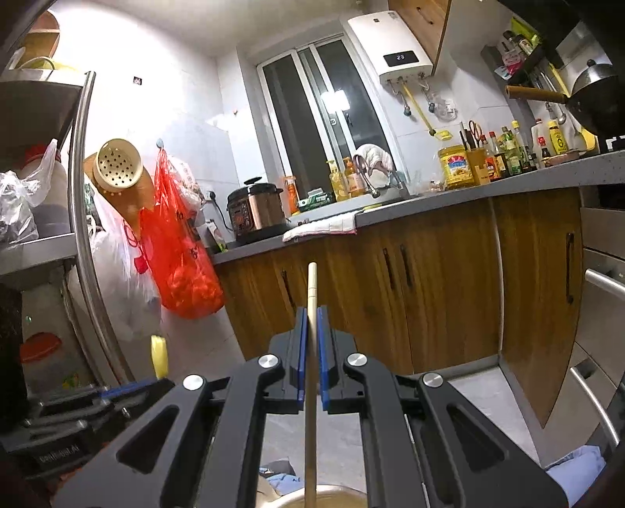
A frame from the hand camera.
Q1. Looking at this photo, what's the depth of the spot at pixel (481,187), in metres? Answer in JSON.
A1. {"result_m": 0.647}

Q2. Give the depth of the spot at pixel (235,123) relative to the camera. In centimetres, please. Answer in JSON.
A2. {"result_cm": 138.4}

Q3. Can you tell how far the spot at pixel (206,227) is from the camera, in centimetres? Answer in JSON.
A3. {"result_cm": 104.3}

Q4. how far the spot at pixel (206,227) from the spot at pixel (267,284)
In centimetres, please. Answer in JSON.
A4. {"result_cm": 39.9}

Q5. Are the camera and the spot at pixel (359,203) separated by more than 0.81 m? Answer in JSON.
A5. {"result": true}

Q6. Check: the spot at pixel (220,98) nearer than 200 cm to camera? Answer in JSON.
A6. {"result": true}

